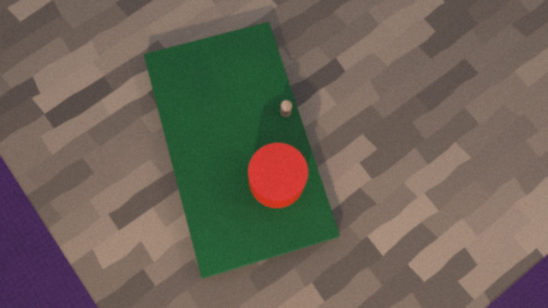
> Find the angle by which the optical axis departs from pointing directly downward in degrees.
15 degrees
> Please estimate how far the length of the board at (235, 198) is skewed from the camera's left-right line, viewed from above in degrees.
73 degrees
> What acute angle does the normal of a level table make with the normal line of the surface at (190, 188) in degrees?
0 degrees
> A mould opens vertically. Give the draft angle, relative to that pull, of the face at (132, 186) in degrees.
90 degrees
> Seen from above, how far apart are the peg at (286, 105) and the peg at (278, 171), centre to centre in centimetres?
5.6 centimeters
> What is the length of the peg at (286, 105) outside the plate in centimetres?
1.5 centimeters
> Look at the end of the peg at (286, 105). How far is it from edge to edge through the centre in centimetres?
0.8 centimeters
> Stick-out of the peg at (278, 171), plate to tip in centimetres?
3.1 centimeters
